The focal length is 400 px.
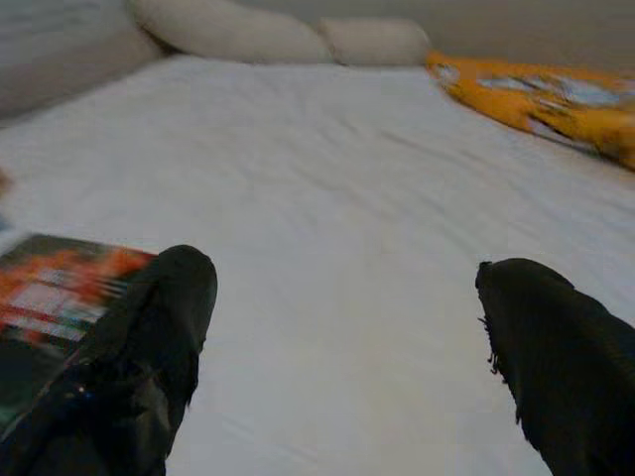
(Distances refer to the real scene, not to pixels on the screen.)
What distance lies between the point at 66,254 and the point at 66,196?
0.426 ft

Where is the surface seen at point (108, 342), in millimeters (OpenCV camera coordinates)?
(-32, 17, 63)

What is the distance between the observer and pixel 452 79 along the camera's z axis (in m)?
0.867

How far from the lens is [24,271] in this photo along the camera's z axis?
1.078ft

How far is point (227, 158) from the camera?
547 millimetres

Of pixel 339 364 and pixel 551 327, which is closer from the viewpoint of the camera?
pixel 551 327

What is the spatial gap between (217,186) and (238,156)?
0.298 feet

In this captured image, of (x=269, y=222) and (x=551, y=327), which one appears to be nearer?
(x=551, y=327)

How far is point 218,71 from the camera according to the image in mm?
899

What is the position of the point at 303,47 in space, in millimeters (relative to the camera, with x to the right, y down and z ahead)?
(-30, -463, 987)

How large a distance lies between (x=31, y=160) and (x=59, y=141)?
6.5 centimetres

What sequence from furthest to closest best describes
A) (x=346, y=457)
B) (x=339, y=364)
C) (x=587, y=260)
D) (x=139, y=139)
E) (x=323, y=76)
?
(x=323, y=76), (x=139, y=139), (x=587, y=260), (x=339, y=364), (x=346, y=457)

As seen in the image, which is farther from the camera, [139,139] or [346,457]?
[139,139]

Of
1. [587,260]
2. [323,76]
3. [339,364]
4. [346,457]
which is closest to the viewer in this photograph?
[346,457]

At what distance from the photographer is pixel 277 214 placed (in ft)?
1.433

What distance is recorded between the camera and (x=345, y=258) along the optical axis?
380 millimetres

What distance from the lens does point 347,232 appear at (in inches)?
16.30

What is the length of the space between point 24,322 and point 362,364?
240 millimetres

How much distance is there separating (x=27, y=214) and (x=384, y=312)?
1.207 ft

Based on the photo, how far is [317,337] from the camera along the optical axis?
0.987 feet

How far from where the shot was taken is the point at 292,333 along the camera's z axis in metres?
0.303

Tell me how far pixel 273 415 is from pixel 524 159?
521mm

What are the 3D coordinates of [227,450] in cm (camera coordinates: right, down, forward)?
(-5.0, 12.3, 23.1)
